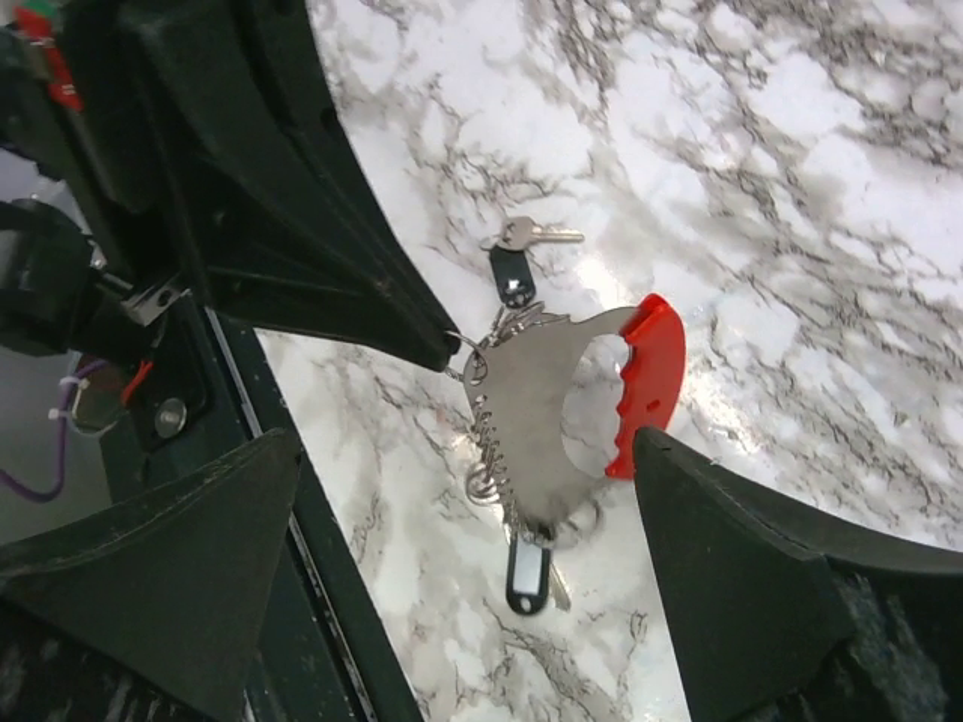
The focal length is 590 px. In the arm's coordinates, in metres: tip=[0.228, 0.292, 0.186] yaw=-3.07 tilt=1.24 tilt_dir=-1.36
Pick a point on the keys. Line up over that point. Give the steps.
Keys: at (516, 268)
Going straight down, the gripper lands at: (604, 508)
Gap right in the image ≈ -0.042 m
Gap up in the image ≈ 0.142 m
Image right, in the arm's axes = (cos(yaw), sin(yaw)) = (cos(-3.07), sin(-3.07)) = (-0.997, -0.072)
Image up, in the arm's axes = (-sin(yaw), cos(yaw)) = (0.072, -0.997)
Move = gap right × image right + gap up × image up = -0.042 × (-0.997, -0.072) + 0.142 × (0.072, -0.997) = (0.052, -0.139) m
Target = tip + move = (0.228, 0.292) + (0.052, -0.139) = (0.280, 0.153) m
Distance to move = √(0.052² + (-0.139)²) = 0.148 m
Lined up before moving (within 0.02 m)? 0.148 ≥ 0.02, so no
